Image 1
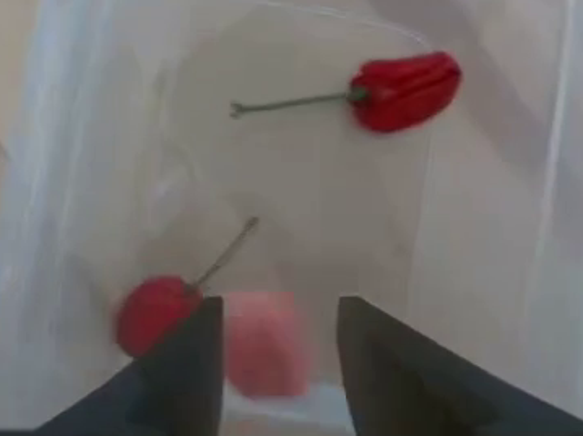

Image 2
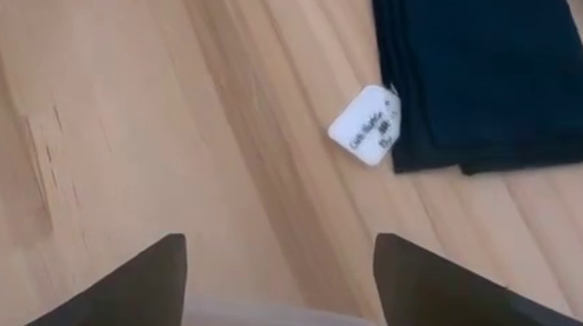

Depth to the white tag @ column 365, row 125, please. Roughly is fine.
approx. 11 inches
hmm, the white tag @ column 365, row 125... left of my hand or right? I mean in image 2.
right
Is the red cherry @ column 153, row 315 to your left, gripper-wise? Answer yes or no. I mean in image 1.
yes
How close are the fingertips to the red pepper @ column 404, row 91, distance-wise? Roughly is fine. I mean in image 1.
approx. 3 inches
